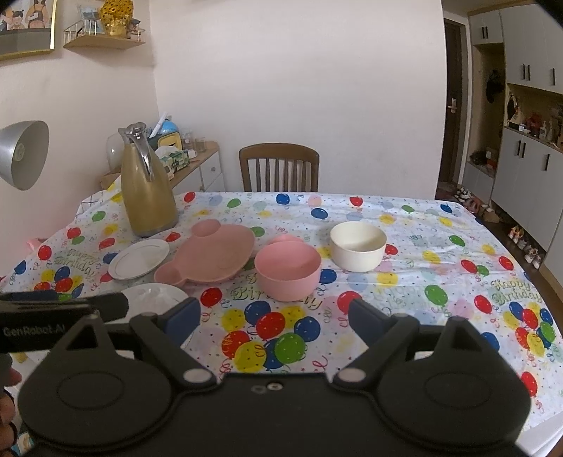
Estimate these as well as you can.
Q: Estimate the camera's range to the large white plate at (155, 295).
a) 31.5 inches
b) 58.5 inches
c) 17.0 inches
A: c
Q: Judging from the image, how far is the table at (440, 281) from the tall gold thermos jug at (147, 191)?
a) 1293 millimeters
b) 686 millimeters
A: b
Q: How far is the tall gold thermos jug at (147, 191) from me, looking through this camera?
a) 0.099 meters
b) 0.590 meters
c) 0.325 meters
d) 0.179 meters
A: b
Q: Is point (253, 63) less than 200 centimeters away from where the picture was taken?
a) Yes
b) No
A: a
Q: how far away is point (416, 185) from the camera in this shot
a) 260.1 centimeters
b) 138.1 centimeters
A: b
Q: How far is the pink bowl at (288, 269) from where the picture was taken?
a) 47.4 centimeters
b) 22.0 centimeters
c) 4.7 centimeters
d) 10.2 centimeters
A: a
